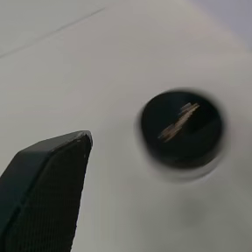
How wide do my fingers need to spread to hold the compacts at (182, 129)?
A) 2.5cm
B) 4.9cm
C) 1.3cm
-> B
